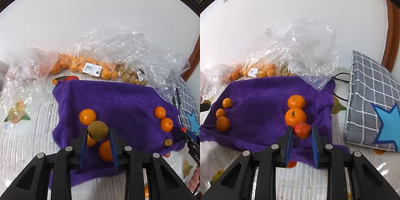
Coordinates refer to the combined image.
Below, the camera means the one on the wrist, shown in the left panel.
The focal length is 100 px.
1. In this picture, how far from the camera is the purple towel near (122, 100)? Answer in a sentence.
The estimated depth of the purple towel near (122, 100) from the camera is 26.3 centimetres.
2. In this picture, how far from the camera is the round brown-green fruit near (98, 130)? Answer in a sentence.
The estimated depth of the round brown-green fruit near (98, 130) from the camera is 11.4 centimetres.
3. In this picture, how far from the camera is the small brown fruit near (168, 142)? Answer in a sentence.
The estimated depth of the small brown fruit near (168, 142) from the camera is 18.8 centimetres.
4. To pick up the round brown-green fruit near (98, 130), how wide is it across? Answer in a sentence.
The width across the round brown-green fruit near (98, 130) works out to 2.6 centimetres.
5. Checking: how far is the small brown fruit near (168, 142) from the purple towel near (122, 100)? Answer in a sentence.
The distance from the small brown fruit near (168, 142) to the purple towel near (122, 100) is 18.0 centimetres.
